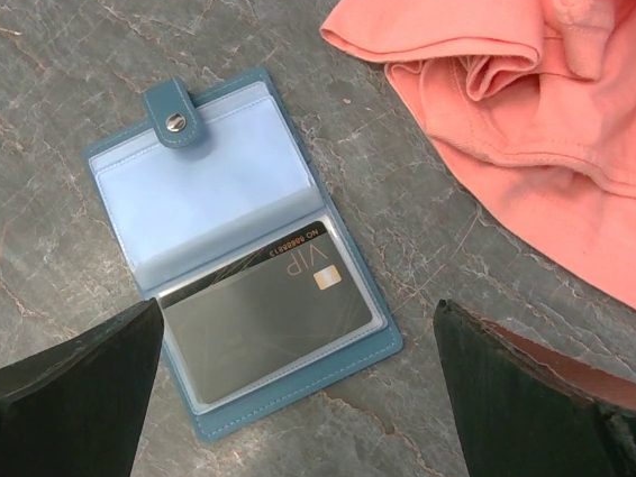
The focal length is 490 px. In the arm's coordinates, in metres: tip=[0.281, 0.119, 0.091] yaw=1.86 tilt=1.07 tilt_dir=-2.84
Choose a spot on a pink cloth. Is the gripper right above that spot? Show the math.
Pink cloth: at (590, 93)
Where the gripper would land: (301, 321)
Error right in the image: about 0.125 m
Error up in the image: about 0.096 m
Image right, in the arm's axes = (cos(yaw), sin(yaw)) = (cos(1.86), sin(1.86)) = (-0.285, 0.958)
Image up, in the arm's axes = (-sin(yaw), cos(yaw)) = (-0.958, -0.285)
Move = error right * image right + error up * image up = 0.125 * (-0.285, 0.958) + 0.096 * (-0.958, -0.285) = (-0.128, 0.092) m
Goal = tip + move = (0.281, 0.119) + (-0.128, 0.092) = (0.153, 0.211) m
Distance to move = sqrt((-0.128)^2 + 0.092^2) = 0.158 m
Lined up (within 0.02 m)? 0.158 >= 0.02, so no
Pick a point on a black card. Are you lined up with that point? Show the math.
Black card: at (275, 304)
Where the gripper would land: (301, 321)
Error right in the image: about -0.011 m
Error up in the image: about 0.008 m
Image right, in the arm's axes = (cos(yaw), sin(yaw)) = (cos(1.86), sin(1.86)) = (-0.285, 0.958)
Image up, in the arm's axes = (-sin(yaw), cos(yaw)) = (-0.958, -0.285)
Move = error right * image right + error up * image up = -0.011 * (-0.285, 0.958) + 0.008 * (-0.958, -0.285) = (-0.005, -0.013) m
Goal = tip + move = (0.281, 0.119) + (-0.005, -0.013) = (0.276, 0.106) m
Distance to move = sqrt((-0.005)^2 + (-0.013)^2) = 0.014 m
Lined up (within 0.02 m)? 0.014 < 0.02, so yes
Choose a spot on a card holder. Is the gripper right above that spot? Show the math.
Card holder: at (236, 242)
Where the gripper would land: (301, 321)
Error right in the image: about -0.031 m
Error up in the image: about 0.037 m
Image right, in the arm's axes = (cos(yaw), sin(yaw)) = (cos(1.86), sin(1.86)) = (-0.285, 0.958)
Image up, in the arm's axes = (-sin(yaw), cos(yaw)) = (-0.958, -0.285)
Move = error right * image right + error up * image up = -0.031 * (-0.285, 0.958) + 0.037 * (-0.958, -0.285) = (-0.027, -0.040) m
Goal = tip + move = (0.281, 0.119) + (-0.027, -0.040) = (0.254, 0.079) m
Distance to move = sqrt((-0.027)^2 + (-0.040)^2) = 0.048 m
Lined up (within 0.02 m)? 0.048 >= 0.02, so no
